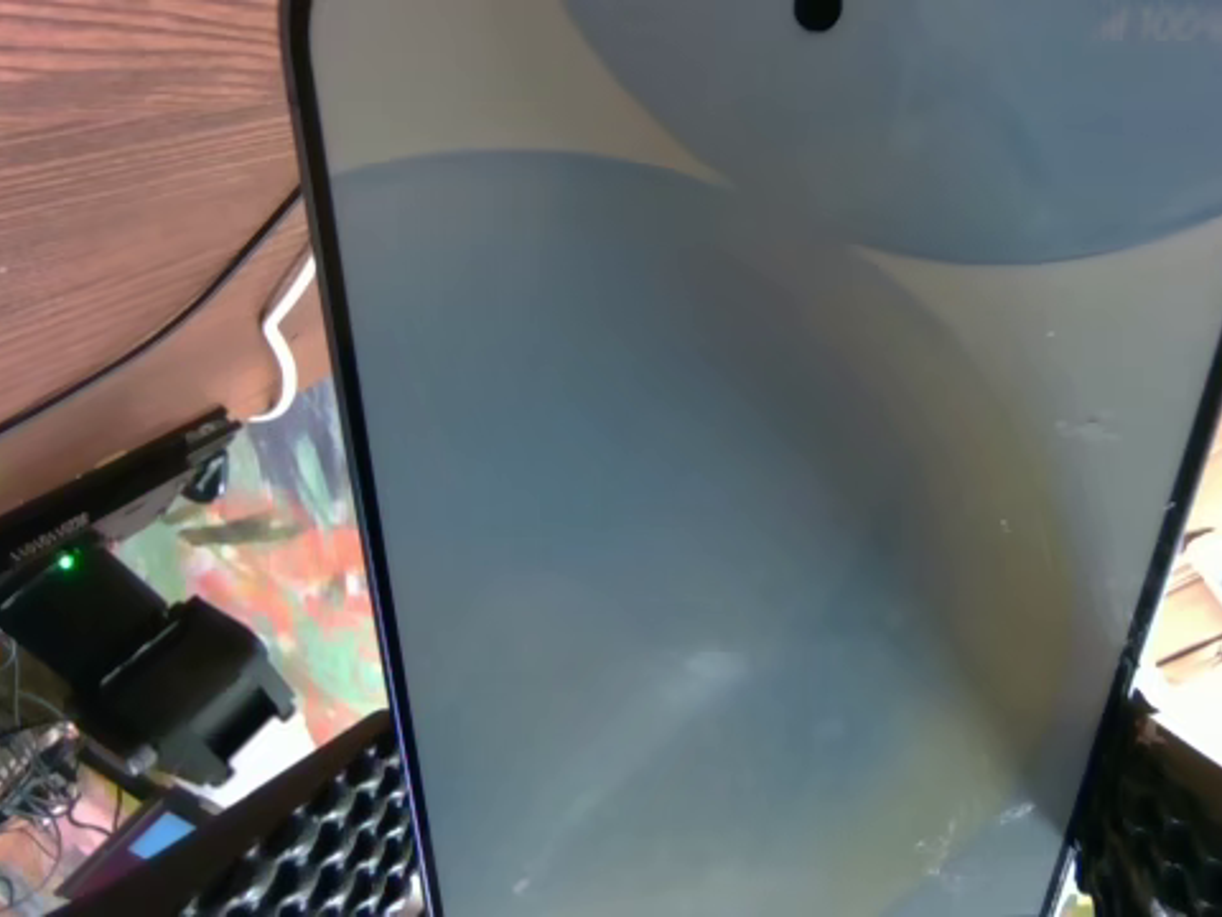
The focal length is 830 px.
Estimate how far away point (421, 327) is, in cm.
6.6
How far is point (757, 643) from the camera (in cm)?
7.7
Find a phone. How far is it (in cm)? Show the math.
Position in the image: (793, 266)
Edge pixels: (352, 458), (1202, 458)
Apparent span = 1202 − 352 = 850 px
True span ≈ 7.1 cm
Distance from the camera = focal length × true span / apparent span = 830 × 7.1 / 850 = 6.9 cm
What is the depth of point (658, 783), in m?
0.083
